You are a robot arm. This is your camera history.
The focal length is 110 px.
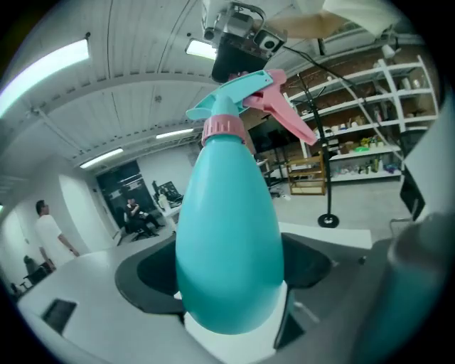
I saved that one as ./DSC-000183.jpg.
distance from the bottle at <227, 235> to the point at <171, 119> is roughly 12.9 feet
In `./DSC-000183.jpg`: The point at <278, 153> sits 9.1 feet from the camera.
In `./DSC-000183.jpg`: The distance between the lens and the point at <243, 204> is 0.2 feet.
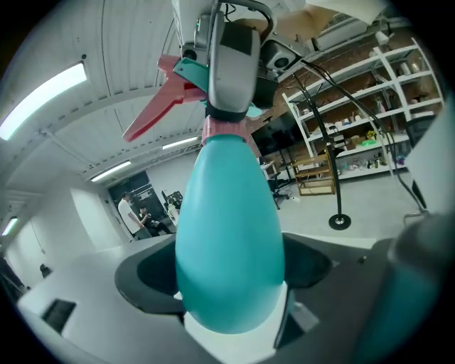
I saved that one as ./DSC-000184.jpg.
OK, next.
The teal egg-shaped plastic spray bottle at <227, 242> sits 0.2 feet from the camera.
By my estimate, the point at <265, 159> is 10.8 feet from the camera.
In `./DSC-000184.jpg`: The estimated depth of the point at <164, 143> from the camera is 10.9 feet.
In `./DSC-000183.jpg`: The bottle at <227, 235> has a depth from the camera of 0.2 feet.
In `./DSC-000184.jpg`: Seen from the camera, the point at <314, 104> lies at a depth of 2.3 feet.
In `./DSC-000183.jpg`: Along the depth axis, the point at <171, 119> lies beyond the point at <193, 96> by 1.9 feet.
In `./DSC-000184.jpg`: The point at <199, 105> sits 8.4 feet from the camera.
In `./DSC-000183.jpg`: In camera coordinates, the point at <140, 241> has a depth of 7.7 feet.
